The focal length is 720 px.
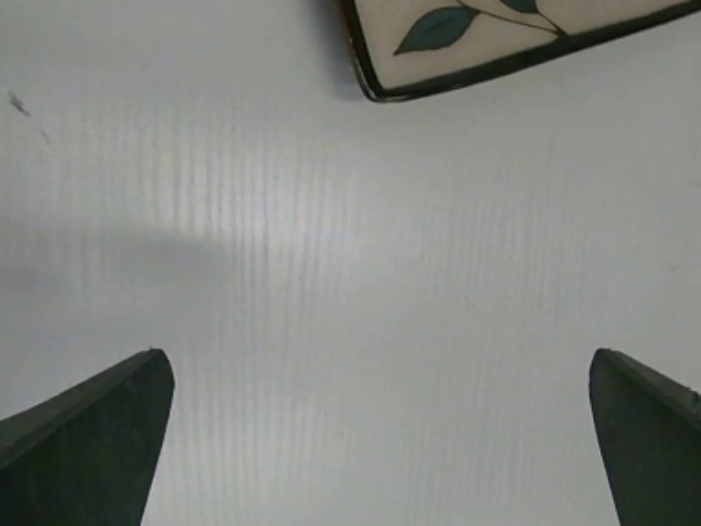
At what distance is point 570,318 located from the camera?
0.32m

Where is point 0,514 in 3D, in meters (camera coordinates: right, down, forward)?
(-0.042, 0.030, 0.087)

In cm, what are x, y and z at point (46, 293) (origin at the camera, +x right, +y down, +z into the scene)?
(-9.2, 0.9, 22.1)

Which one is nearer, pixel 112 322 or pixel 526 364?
pixel 112 322

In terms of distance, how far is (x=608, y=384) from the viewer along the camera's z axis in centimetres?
13.5

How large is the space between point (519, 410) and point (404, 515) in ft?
0.23

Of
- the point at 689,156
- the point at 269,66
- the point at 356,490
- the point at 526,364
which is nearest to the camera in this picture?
the point at 269,66

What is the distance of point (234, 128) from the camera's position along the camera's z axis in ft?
0.79

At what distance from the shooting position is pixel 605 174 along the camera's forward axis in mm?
317

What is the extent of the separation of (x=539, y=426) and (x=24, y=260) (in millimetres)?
222

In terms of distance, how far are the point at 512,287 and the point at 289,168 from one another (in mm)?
112

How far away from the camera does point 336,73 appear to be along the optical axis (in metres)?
0.25

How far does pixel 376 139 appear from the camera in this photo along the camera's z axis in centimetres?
26.4

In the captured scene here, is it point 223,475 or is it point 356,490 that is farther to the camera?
point 356,490

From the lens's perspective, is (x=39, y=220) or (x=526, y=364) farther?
(x=526, y=364)

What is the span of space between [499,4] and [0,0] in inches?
6.51

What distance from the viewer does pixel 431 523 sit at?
0.980 ft

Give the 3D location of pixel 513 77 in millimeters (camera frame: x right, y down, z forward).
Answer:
(66, -75, 288)

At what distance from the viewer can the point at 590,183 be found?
0.31 m

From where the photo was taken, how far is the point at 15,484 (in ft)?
0.29

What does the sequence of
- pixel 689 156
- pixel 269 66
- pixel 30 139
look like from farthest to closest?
1. pixel 689 156
2. pixel 269 66
3. pixel 30 139

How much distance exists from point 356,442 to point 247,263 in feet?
0.28

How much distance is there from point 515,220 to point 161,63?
153 mm
